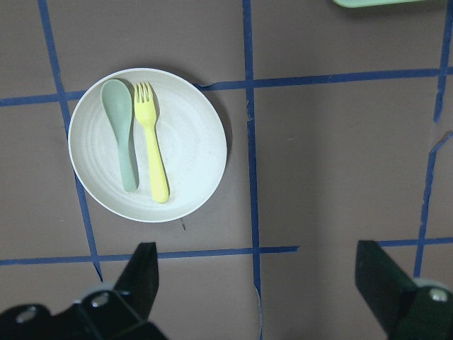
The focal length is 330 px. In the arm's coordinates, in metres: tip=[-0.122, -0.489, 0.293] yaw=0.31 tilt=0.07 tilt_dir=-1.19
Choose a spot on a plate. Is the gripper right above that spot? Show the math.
Plate: at (192, 142)
Spot straight below the gripper: (244, 138)
Offset right in the picture ≈ -0.068 m
Offset up in the picture ≈ -0.002 m
Picture right, in the arm's axes = (cos(yaw), sin(yaw)) = (cos(0.31), sin(0.31)) = (0.952, 0.305)
Picture up, in the arm's axes = (-sin(yaw), cos(yaw)) = (-0.305, 0.952)
Move = offset right × picture right + offset up × picture up = -0.068 × (0.952, 0.305) + (-0.002) × (-0.305, 0.952) = (-0.064, -0.023) m
Target = tip + move = (-0.122, -0.489) + (-0.064, -0.023) = (-0.186, -0.512) m
Distance to move = √((-0.064)² + (-0.023)²) = 0.068 m
Lined up (within 0.02 m)? 0.068 ≥ 0.02, so no
